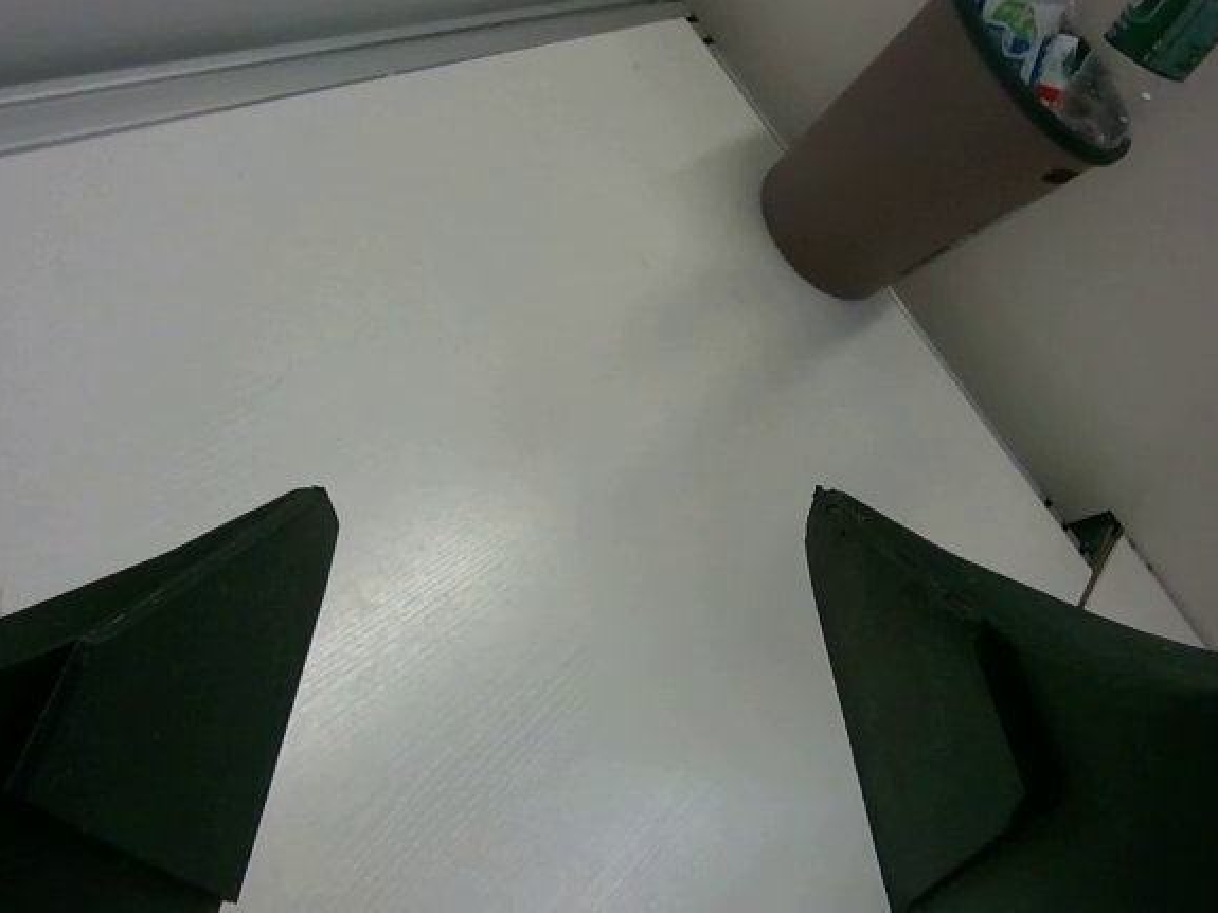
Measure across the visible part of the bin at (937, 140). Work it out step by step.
Real size ≈ 24.4 cm
Opposite edges: (782, 253), (1017, 76)
Apparent size = sqrt((1017 - 782)^2 + (253 - 76)^2) = 294 px
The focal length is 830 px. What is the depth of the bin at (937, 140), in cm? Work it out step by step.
Distance from the camera = focal length * real size / apparent size = 830 * 24.4 / 294 = 68.9 cm
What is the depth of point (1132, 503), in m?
0.842
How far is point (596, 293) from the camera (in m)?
0.624
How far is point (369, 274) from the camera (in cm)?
53.0
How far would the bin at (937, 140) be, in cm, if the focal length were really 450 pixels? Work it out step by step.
Distance from the camera = focal length * real size / apparent size = 450 * 24.4 / 294 = 37.3 cm
